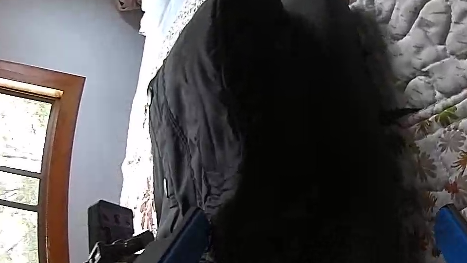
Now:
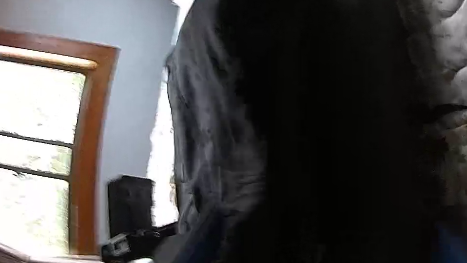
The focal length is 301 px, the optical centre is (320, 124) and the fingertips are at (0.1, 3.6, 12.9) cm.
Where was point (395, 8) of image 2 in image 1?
[357, 34]
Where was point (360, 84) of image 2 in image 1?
[334, 93]
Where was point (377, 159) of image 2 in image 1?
[350, 150]
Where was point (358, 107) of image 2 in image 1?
[333, 110]
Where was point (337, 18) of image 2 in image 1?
[313, 41]
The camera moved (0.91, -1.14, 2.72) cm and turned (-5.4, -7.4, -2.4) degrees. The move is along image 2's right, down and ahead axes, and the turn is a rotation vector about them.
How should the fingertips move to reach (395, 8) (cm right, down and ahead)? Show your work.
In image 1: (357, 34)
Lens distortion: too large to triangulate
Estimated depth ≈ 13.2 cm
Right of the camera ≈ 3.6 cm
Down from the camera ≈ -5.5 cm
Offset = (right, down, depth) − fingertips = (3.6, -5.5, 13.2) − (0.1, 3.6, 12.9) = (3.5, -9.1, 0.3) cm
Would closing now pinch that exact spot? no
